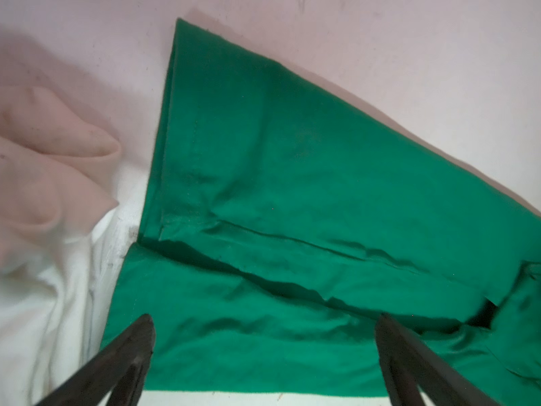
> ok so the spot at <216, 280> and the spot at <61, 97>, which one is further away from the camera in this shot
the spot at <216, 280>
> What is the distance between the camera and the green cloth at <289, 196> (metres)? A rough figure will do.
approx. 0.16 m
> Find the distance between the spot at <16, 224> and the camera. Report lengths in metres. A rough figure will do.
approx. 0.08 m
> Find the depth of the spot at <523, 188>. Report lengths in metres. A rough figure will do.
approx. 0.24 m
